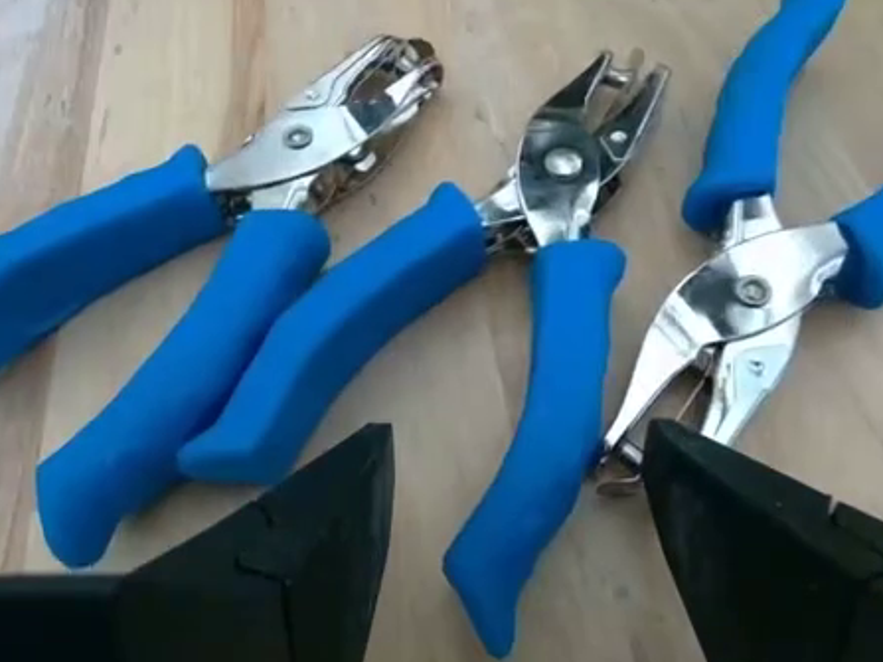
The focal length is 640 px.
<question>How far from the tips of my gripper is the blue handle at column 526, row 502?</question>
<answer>around 0.01 metres</answer>
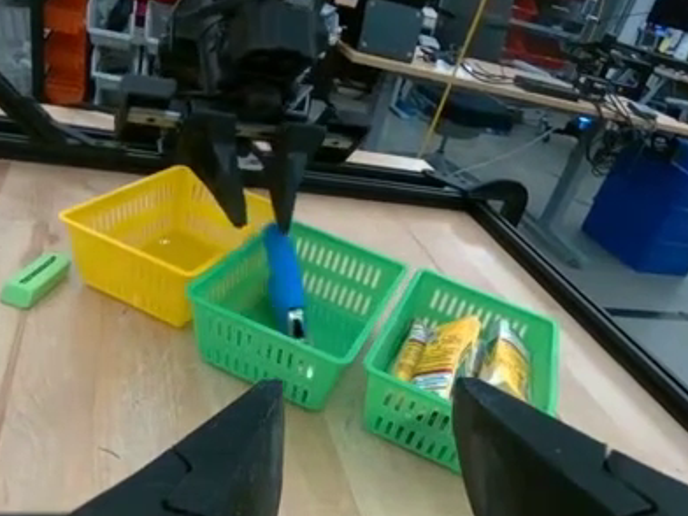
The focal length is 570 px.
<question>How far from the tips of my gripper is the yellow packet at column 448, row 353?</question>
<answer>around 0.27 metres</answer>
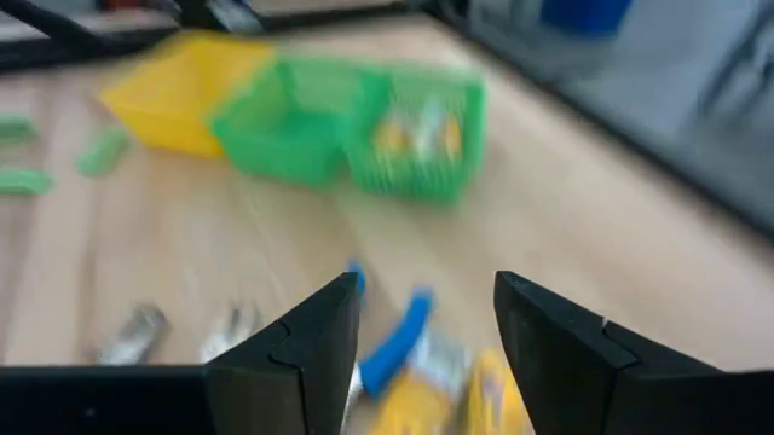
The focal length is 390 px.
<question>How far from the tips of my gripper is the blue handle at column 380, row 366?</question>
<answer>around 0.13 metres</answer>
